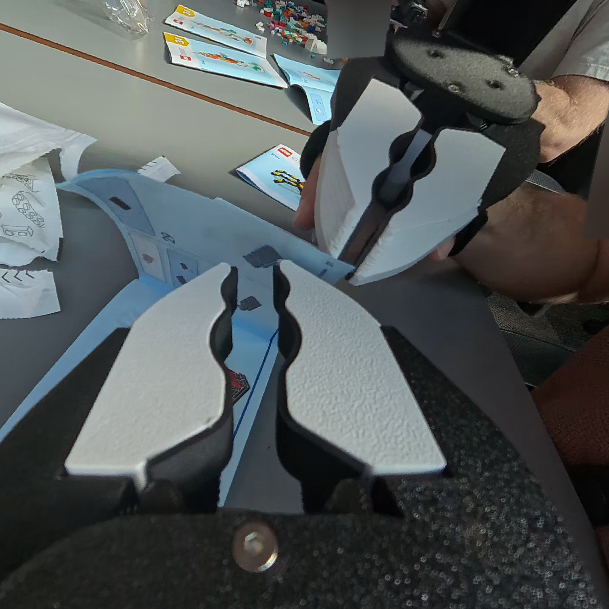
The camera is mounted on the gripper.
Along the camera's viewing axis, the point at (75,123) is 31.2 cm out.
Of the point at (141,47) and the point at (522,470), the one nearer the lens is the point at (522,470).
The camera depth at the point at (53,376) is 16.5 cm.
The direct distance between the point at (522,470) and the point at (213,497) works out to 13.7 cm.
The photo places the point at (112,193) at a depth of 14.2 cm.
